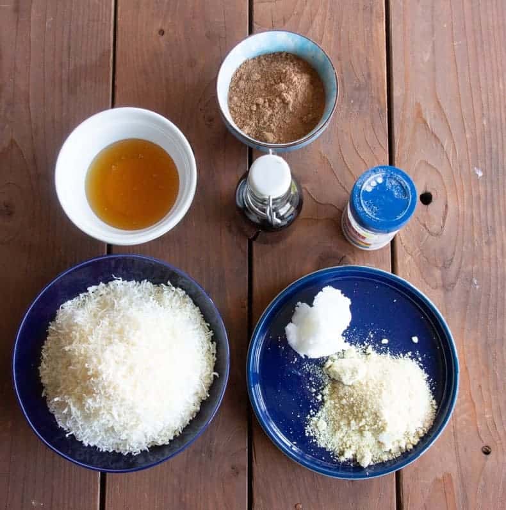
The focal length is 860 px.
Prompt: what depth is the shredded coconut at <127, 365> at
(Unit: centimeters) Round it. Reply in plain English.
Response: In this image, the depth of the shredded coconut at <127, 365> is roughly 73 centimeters.

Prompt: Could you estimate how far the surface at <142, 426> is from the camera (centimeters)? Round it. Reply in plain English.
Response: The surface at <142, 426> is at a depth of 74 centimeters.

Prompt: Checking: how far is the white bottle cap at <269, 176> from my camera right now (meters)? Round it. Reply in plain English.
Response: From the viewpoint of this photo, the white bottle cap at <269, 176> is 0.72 meters away.

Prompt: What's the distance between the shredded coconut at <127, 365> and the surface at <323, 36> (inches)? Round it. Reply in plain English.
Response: The shredded coconut at <127, 365> and the surface at <323, 36> are 15 inches apart.

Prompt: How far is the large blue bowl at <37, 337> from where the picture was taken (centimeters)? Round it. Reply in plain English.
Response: Relative to the camera, the large blue bowl at <37, 337> sits at a depth of 78 centimeters.

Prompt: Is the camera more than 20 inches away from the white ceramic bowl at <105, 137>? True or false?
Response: True

